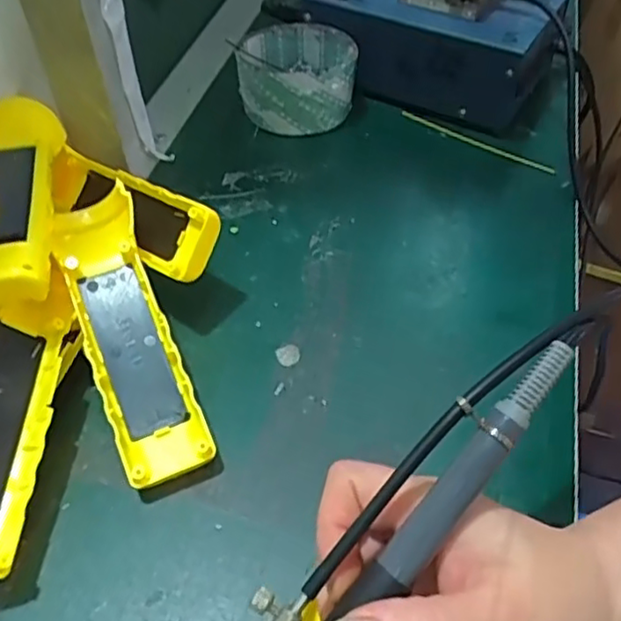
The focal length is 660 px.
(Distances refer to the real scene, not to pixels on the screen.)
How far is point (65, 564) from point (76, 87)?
283 millimetres

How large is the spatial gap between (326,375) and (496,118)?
27.1 centimetres

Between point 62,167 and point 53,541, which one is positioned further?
point 62,167

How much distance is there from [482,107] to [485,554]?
0.381 meters

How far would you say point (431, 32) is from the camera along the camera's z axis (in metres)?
0.512

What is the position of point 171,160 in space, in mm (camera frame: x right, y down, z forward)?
(-104, -111, 488)

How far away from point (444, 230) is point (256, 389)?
18.0cm

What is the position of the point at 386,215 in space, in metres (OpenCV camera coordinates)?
(0.053, -0.065, 0.454)

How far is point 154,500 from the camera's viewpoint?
0.318 metres

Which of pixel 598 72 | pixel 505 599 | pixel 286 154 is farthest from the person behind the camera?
pixel 598 72

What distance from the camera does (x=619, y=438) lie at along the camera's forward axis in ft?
2.960

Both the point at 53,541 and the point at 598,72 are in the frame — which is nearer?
the point at 53,541

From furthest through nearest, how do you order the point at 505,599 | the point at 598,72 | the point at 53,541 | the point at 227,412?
the point at 598,72, the point at 227,412, the point at 53,541, the point at 505,599

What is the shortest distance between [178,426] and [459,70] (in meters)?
0.350

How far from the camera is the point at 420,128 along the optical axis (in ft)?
1.776

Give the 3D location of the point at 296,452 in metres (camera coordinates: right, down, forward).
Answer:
(-0.007, 0.072, 0.333)

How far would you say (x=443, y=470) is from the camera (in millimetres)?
224

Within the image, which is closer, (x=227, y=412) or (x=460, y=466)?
(x=460, y=466)

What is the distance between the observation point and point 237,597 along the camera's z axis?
0.285 metres

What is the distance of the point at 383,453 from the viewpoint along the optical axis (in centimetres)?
33.1

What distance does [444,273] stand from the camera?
1.369 ft

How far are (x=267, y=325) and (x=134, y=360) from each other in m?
0.083

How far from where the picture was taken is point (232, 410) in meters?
0.350
